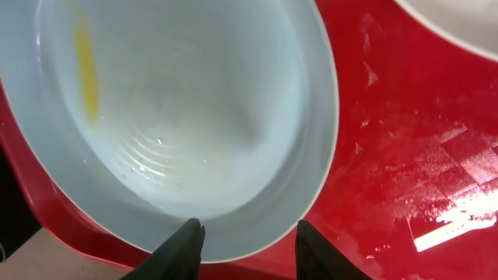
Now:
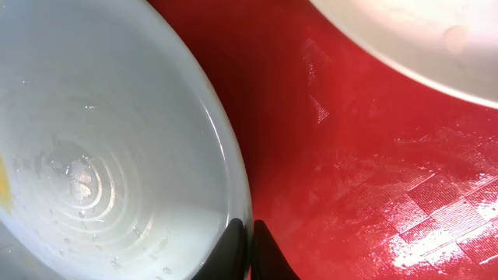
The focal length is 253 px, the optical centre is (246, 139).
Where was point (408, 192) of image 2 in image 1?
[442, 144]
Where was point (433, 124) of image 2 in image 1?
[470, 86]
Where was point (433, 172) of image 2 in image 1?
[465, 127]
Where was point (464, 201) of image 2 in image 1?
[491, 151]
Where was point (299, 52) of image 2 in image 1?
[357, 24]
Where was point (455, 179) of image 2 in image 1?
[486, 133]
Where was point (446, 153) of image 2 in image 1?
[479, 111]
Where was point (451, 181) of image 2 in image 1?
[482, 135]
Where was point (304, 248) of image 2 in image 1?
[347, 191]
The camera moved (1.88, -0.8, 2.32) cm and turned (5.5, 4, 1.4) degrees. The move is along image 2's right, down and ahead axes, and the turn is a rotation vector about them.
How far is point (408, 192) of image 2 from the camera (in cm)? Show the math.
Same point in image 1: (442, 144)
Lens distortion: small
With the camera's turn undone = (442, 144) rotated by (-5.5, -4, -1.4) degrees = (416, 163)
Parallax in y = 163 - 192 = -29 px
Pixels from centre = 163 - 139 = 24 px
Depth = (focal length * move down - pixels from centre * move ahead) / parallax = (253 * (-0.8) - 24 * 2.32) / (-29) = (-202.4 - 55.68) / (-29) = -258.08 / (-29) = 8.9 cm
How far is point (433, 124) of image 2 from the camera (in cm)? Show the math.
Same point in image 1: (470, 86)
Lens distortion: small
With the camera's turn undone = (470, 86) rotated by (-5.5, -4, -1.4) degrees = (436, 108)
Parallax in y = 108 - 124 = -16 px
Pixels from centre = 108 - 139 = -31 px
Depth = (focal length * move down - pixels from centre * move ahead) / parallax = (253 * (-0.8) - (-31) * 2.32) / (-16) = (-202.4 - (-71.92)) / (-16) = -130.48 / (-16) = 8.2 cm
